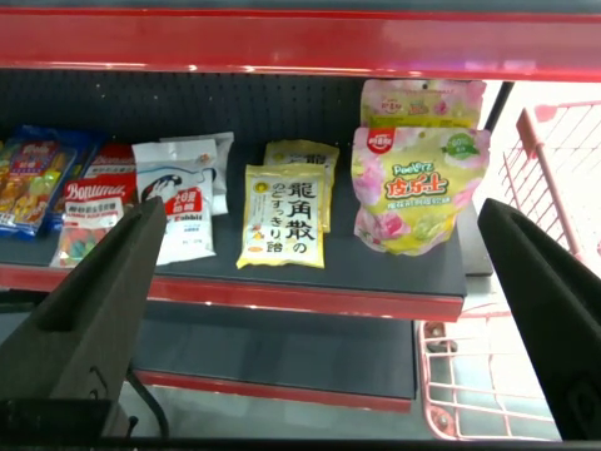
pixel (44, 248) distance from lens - 65.9 centimetres
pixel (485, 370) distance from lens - 99.6 centimetres
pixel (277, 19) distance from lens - 26.8 centimetres
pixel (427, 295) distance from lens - 60.0 centimetres
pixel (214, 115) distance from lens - 73.5 centimetres
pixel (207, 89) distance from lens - 69.0 centimetres
